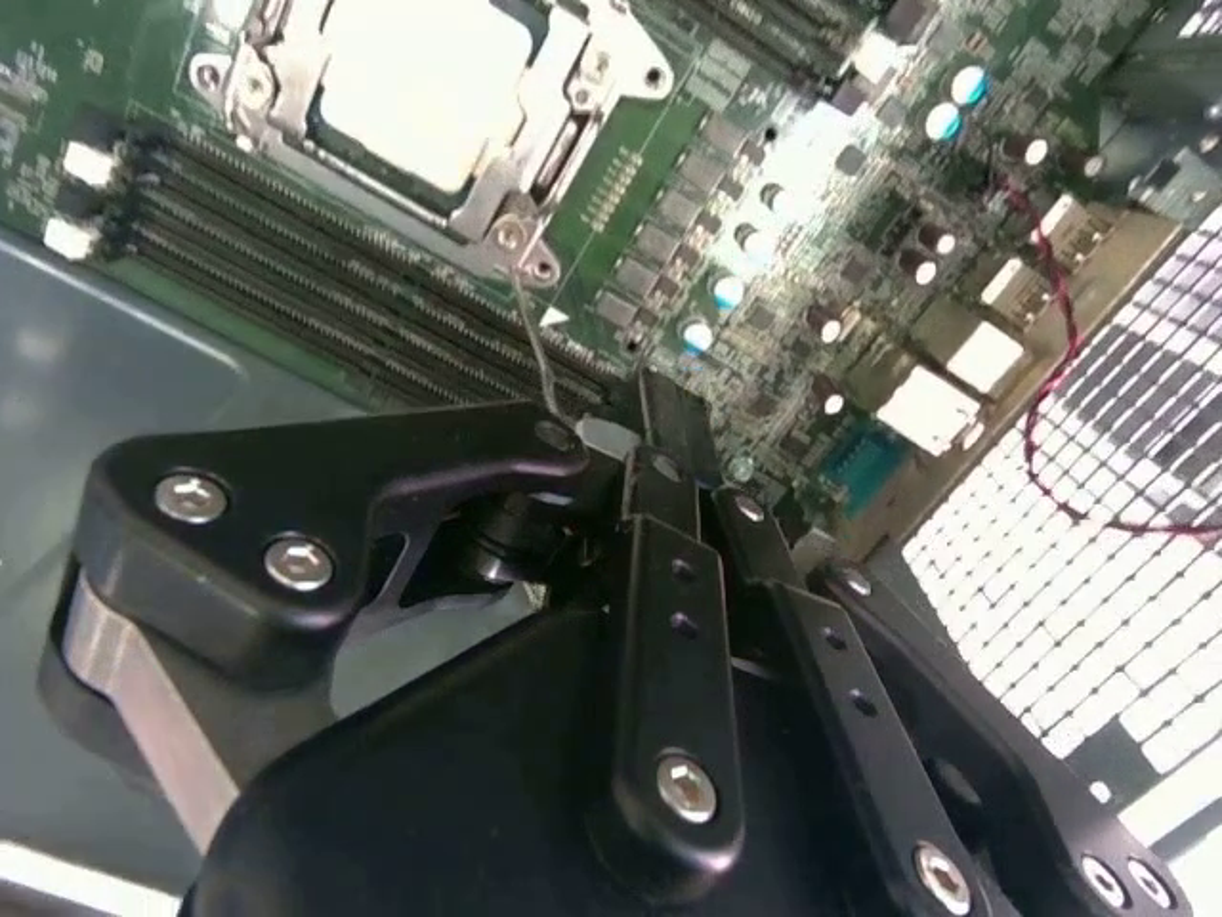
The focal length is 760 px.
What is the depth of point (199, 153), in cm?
19.3
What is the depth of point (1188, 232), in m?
0.168
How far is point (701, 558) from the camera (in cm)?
9.8
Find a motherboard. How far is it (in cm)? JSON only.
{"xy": [749, 199], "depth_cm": 20.1}
